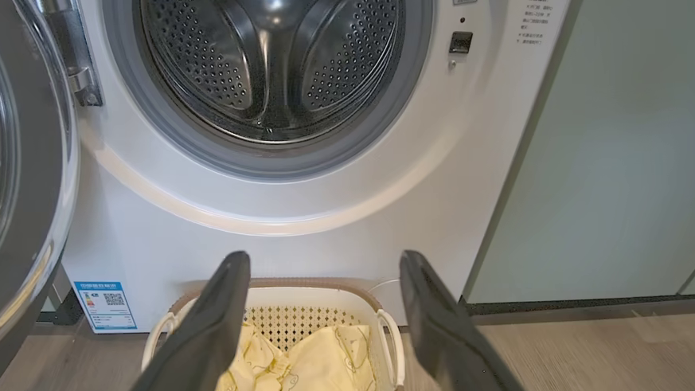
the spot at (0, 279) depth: 26.2 centimeters
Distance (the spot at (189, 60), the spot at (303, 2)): 13.7 centimeters
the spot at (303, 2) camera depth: 39.0 centimeters
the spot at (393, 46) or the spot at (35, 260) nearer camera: the spot at (35, 260)
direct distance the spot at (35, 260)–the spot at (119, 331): 42.1 centimeters
